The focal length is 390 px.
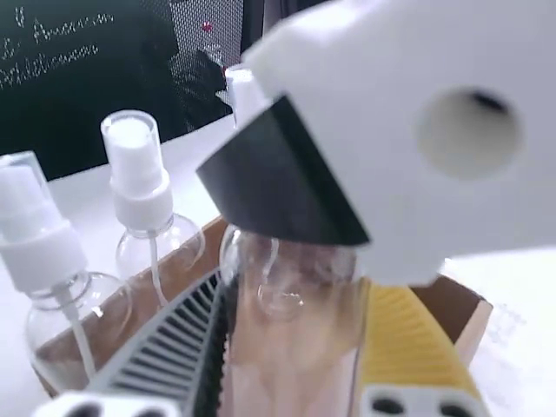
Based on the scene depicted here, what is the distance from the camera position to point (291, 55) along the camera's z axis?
0.209 feet

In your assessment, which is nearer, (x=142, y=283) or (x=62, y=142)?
(x=142, y=283)

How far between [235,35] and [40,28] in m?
0.219

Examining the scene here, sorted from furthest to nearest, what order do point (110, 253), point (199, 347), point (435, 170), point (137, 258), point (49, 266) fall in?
point (110, 253)
point (137, 258)
point (49, 266)
point (199, 347)
point (435, 170)

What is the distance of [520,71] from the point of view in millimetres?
50

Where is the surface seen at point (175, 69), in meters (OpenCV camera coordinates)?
(-0.131, -0.177, 0.496)

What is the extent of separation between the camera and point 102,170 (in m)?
0.502

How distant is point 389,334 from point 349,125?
0.176 ft

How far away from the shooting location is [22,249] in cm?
13.0

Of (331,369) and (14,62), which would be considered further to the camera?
(14,62)

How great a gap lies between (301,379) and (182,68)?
1.573 feet

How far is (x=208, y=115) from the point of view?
0.579 meters

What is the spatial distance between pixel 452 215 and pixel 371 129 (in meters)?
0.019

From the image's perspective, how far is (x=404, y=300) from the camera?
10.2 cm

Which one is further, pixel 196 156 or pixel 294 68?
pixel 196 156

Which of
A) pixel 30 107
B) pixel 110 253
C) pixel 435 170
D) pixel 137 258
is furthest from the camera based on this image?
pixel 30 107

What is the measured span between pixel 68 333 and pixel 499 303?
0.843 feet

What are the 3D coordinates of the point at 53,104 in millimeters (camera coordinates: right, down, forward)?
(-262, -122, 457)

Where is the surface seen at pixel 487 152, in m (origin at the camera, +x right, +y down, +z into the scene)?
(0.030, -0.008, 0.057)

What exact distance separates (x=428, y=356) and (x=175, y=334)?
0.190ft

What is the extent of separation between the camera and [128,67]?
46.4 centimetres

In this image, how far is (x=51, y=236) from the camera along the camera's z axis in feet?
0.440

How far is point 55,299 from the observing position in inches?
5.42
